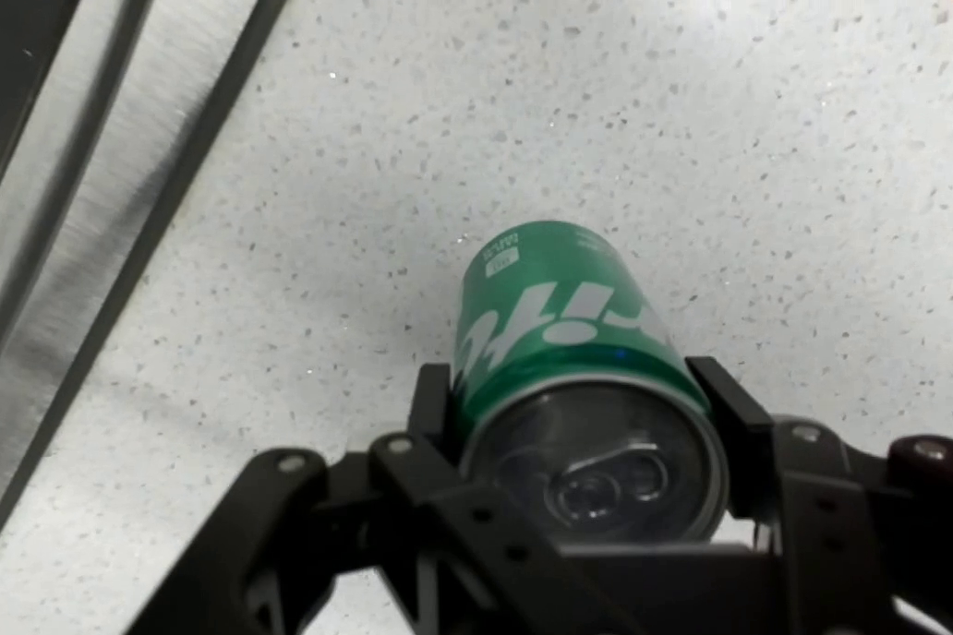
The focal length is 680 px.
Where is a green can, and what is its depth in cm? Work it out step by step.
Location: (585, 429)
Opposite edges: (454, 392), (689, 375)
Apparent span = √((689 − 454)² + (392 − 375)²) = 236 px
Physical span ≈ 4.7 cm
Depth = focal length × physical span / apparent span = 680 × 4.7 / 236 = 13.5 cm
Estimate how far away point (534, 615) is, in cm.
7.5
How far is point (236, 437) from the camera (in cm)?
27.3
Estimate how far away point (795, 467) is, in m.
0.115
